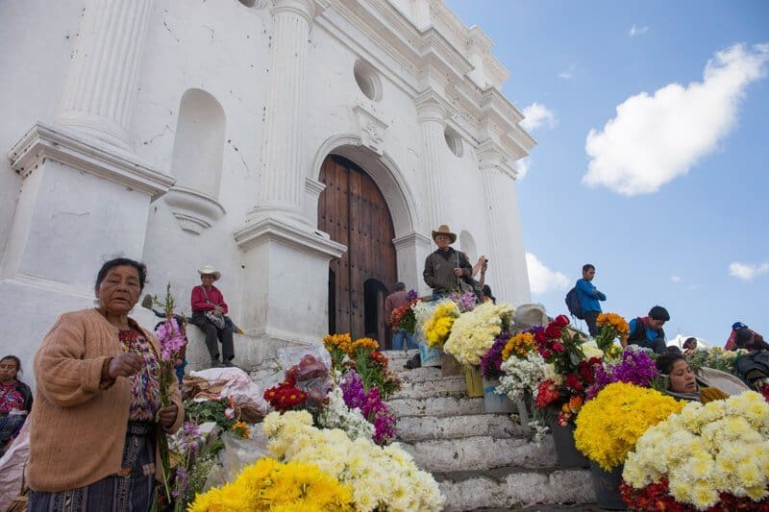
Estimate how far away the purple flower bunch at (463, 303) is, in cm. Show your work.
Edges: (449, 298), (478, 298)
Real span ≈ 38.3 cm
Span in pixels = 478 - 449 = 29 px
Focal length ≈ 490 px
Depth = focal length * real span / span in pixels = 490 * 38.3 / 29 = 647.1 cm
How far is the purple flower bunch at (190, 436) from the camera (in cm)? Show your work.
Edges: (190, 422), (190, 453)
Real span ≈ 15.0 cm
Span in pixels = 453 - 422 = 31 px
Depth = focal length * real span / span in pixels = 490 * 15.0 / 31 = 237.1 cm
